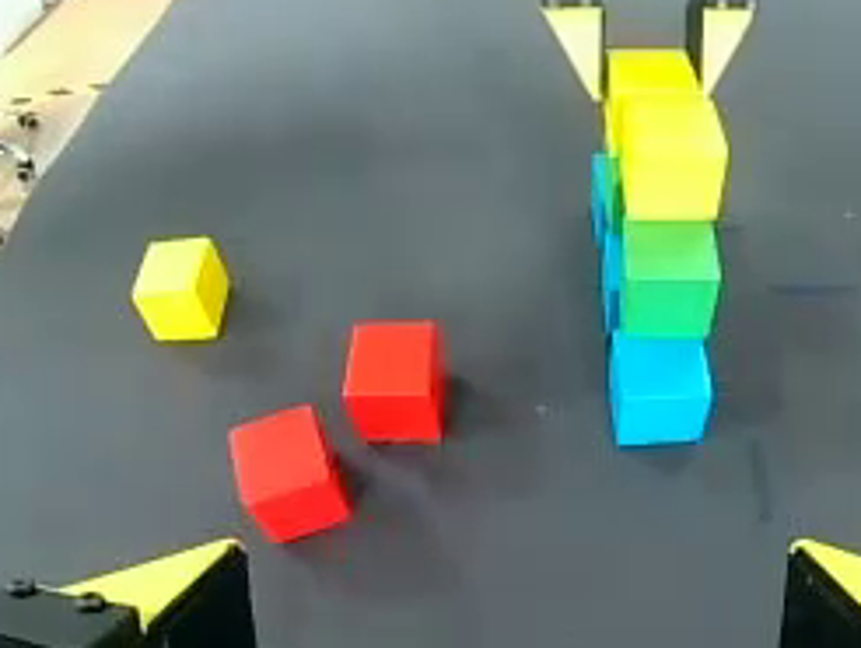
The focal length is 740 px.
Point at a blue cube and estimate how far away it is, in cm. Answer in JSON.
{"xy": [656, 373], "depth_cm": 23.8}
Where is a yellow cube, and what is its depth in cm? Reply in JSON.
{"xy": [183, 281], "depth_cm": 27.2}
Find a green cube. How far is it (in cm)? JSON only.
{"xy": [673, 274], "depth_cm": 22.8}
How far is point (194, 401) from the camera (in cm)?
27.1
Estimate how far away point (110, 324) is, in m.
0.299
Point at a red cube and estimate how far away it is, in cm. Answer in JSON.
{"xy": [393, 380], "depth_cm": 24.0}
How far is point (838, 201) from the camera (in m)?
0.338
